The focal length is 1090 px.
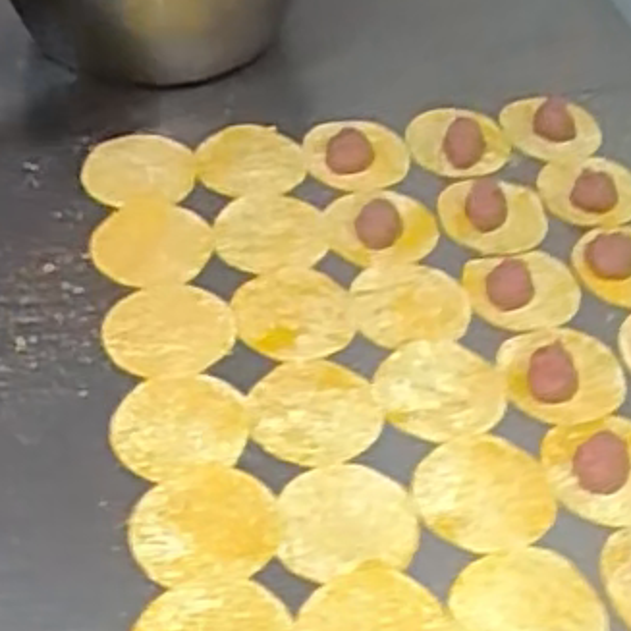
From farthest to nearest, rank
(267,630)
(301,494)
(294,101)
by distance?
(294,101) > (301,494) > (267,630)

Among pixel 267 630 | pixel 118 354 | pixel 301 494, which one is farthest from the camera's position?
pixel 118 354

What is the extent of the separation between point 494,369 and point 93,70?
0.435 meters

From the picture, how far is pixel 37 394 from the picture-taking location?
680 mm

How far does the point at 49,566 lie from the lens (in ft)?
1.966

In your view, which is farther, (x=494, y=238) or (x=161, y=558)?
(x=494, y=238)

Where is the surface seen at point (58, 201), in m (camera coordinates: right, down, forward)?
(-0.185, -0.081, 0.802)

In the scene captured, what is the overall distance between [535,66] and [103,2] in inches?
17.58

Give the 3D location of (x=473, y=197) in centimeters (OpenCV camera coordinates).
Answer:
(12.0, -8.8, 82.3)

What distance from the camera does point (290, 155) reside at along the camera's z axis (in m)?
0.843

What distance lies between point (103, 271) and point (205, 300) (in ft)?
0.240

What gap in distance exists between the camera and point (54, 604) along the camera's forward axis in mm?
580

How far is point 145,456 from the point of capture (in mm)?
648

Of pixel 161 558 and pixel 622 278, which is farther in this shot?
pixel 622 278

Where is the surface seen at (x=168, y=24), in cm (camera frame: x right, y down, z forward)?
(-11.1, -22.0, 84.9)

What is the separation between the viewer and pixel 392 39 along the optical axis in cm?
98.9

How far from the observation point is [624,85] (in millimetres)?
892

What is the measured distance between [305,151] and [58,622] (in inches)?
16.36

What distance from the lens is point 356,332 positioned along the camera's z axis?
72.3 centimetres

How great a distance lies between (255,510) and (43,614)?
13.0cm

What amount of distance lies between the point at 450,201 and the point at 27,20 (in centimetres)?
36.2

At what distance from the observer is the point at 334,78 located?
0.985 meters

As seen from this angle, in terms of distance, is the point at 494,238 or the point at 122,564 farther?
the point at 494,238
